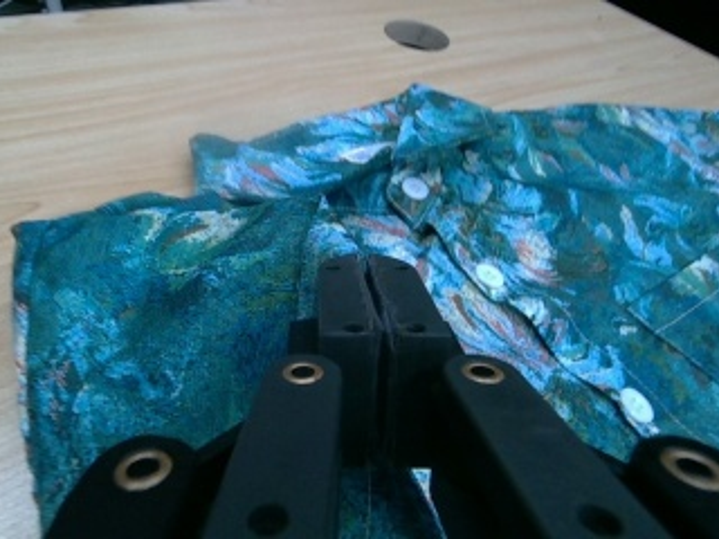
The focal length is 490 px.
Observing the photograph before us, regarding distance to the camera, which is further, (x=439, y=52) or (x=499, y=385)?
(x=439, y=52)

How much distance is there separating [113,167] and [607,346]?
0.728 ft

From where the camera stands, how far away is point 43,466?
102 mm

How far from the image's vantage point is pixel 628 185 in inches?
10.89

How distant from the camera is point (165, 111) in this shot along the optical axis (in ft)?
0.812

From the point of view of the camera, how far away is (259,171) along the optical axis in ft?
0.689

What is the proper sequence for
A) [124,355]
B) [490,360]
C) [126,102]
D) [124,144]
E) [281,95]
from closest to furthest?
[490,360] → [124,355] → [124,144] → [126,102] → [281,95]

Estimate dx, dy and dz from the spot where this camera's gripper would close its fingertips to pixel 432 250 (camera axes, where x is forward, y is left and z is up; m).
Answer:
(0.093, -0.031, 0.016)

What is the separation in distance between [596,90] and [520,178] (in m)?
0.149

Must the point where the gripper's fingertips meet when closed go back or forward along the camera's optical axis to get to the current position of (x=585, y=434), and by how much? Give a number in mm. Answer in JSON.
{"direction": "forward", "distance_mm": 60}

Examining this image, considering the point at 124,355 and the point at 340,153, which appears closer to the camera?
the point at 124,355

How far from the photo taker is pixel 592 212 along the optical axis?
24.7 centimetres

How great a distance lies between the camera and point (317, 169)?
0.220 metres

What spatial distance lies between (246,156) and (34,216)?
9.0 cm

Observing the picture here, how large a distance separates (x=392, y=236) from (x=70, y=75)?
0.200 meters

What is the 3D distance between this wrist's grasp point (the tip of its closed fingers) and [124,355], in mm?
69

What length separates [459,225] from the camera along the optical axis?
0.217m

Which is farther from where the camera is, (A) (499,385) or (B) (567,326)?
(B) (567,326)

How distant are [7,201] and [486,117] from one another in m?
0.232

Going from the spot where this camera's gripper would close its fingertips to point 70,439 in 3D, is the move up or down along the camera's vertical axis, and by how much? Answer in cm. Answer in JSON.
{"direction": "down", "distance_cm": 3.2}

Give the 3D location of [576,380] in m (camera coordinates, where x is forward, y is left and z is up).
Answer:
(0.184, -0.078, -0.040)

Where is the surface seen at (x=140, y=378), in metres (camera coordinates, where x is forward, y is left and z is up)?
(0.126, 0.059, -0.029)

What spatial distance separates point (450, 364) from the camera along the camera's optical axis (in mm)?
77

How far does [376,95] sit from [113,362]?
228mm

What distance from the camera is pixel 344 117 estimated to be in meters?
0.265

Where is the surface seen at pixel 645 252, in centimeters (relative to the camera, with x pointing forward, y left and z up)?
(24.5, -13.6, 0.8)

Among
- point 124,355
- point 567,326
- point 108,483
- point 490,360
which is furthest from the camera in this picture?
point 567,326
